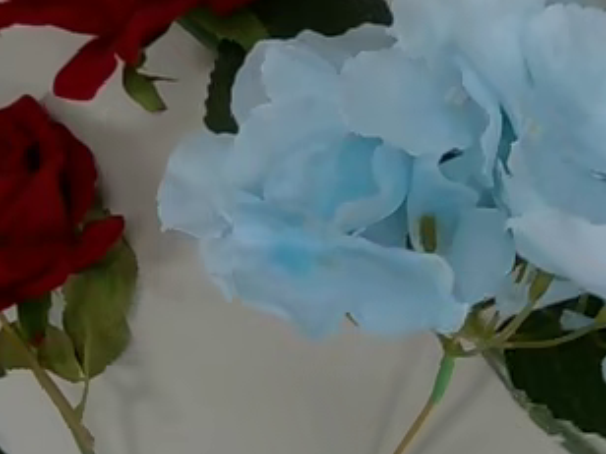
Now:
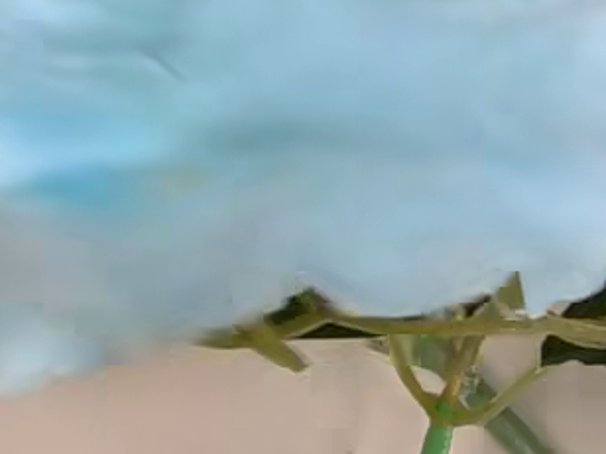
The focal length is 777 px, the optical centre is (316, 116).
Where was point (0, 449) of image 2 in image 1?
[221, 312]
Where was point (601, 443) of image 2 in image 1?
hidden
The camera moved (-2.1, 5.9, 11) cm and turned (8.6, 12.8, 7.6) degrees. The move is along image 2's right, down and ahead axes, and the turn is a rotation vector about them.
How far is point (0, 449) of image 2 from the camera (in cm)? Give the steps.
Match in image 1: (221, 312)
Lens distortion: small
Without the rotation = (221, 312) rotated by (-8.6, -12.8, -7.6) degrees = (65, 481)
Parallax in x = 65 - 0 = 65 px
Pixels from centre = 65 - 316 = -251 px
Depth = (focal length * move right - pixels from centre * move ahead) / parallax = (777 * (-2.1) - (-251) * 11) / 65 = (-1631.7 - (-2761)) / 65 = 1129.3 / 65 = 17.4 cm
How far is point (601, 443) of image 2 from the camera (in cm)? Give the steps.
Match in image 1: hidden, so can't triangulate
Estimated depth ~ 14.8 cm
